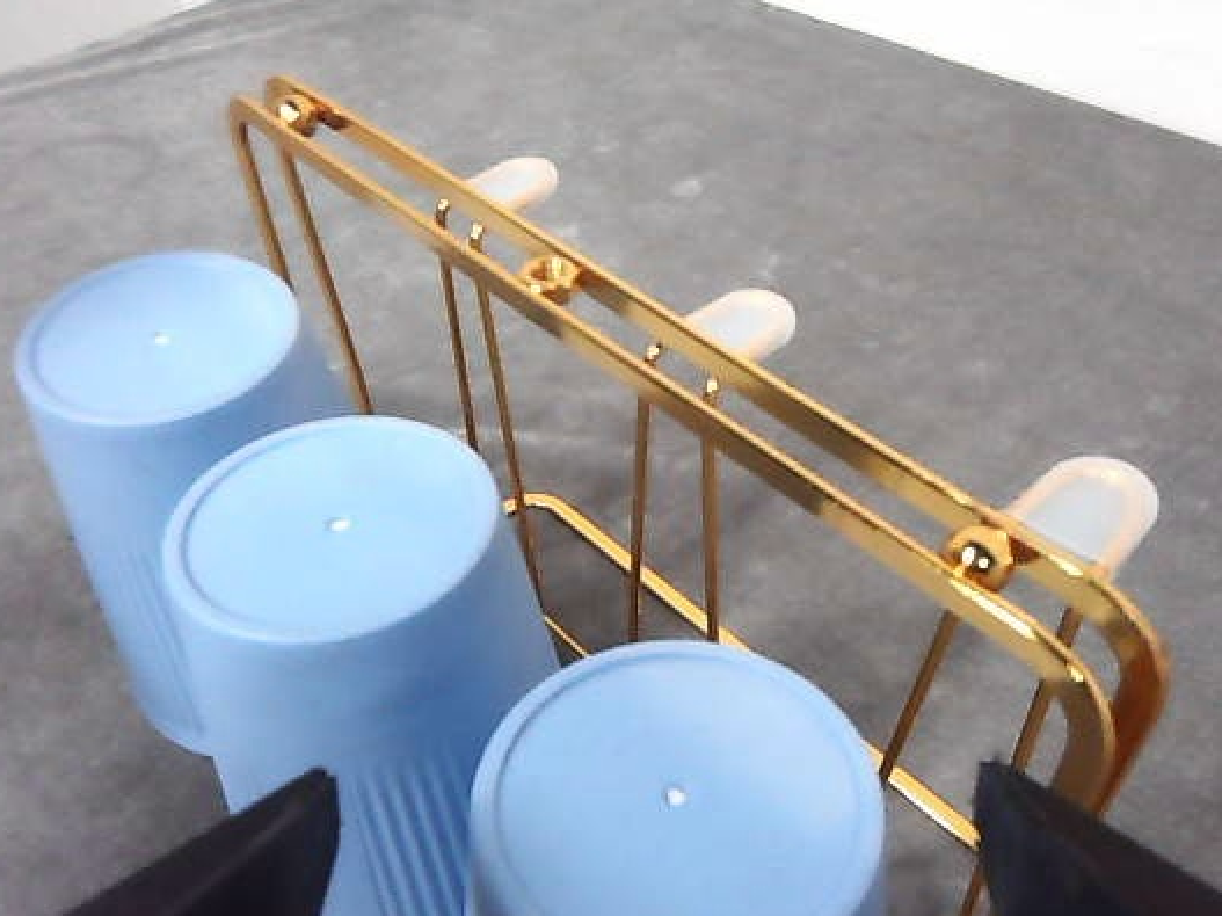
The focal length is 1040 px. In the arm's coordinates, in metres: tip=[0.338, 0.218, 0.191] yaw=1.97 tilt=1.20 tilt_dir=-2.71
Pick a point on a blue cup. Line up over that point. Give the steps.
Blue cup: pixel (675, 887)
Going straight down, the gripper lands at: (674, 873)
Offset right in the image ~ 0.000 m
Offset up in the image ~ -0.002 m
Image right, in the arm's axes = (cos(yaw), sin(yaw)) = (cos(1.97), sin(1.97)) = (-0.389, 0.921)
Image up, in the arm's axes = (-sin(yaw), cos(yaw)) = (-0.921, -0.389)
Move = offset right * image right + offset up * image up = 0.000 * (-0.389, 0.921) + (-0.002) * (-0.921, -0.389) = (0.002, 0.001) m
Goal = tip + move = (0.338, 0.218) + (0.002, 0.001) = (0.340, 0.219) m
Length of the move = sqrt(0.002**2 + 0.001**2) = 0.002 m
Lined up before moving (within 0.02 m)? 0.002 < 0.02, so yes
